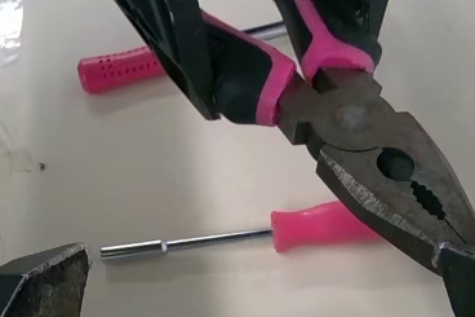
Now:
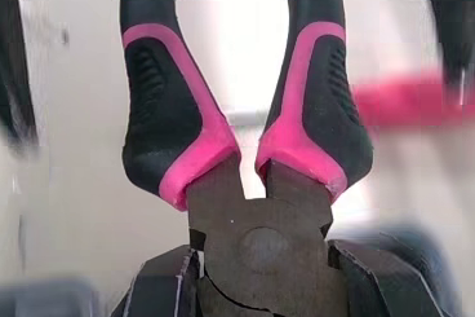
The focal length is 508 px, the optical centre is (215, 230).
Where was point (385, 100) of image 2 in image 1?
[315, 221]
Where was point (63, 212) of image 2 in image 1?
out of view
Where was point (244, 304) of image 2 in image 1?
moved
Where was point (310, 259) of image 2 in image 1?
moved
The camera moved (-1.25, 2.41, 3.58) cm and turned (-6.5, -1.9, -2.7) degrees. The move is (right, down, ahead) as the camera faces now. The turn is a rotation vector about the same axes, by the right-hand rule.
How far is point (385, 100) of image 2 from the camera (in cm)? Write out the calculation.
Same point in image 1: (315, 221)
Lens distortion: small
Without the rotation = (315, 221) rotated by (6.5, 1.9, 2.7) degrees = (335, 168)
Disparity in y = 168 - 100 = 68 px
Pixels from centre = 168 - 230 = -62 px
Depth = (focal length * move down - pixels from centre * move ahead) / disparity = (508 * 2.41 - (-62) * 3.58) / 68 = (1224.28 - (-221.96)) / 68 = 1446.24 / 68 = 21.3 cm
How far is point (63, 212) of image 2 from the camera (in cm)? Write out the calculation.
Same point in image 1: out of view, so can't triangulate
Depth ~ 22.9 cm
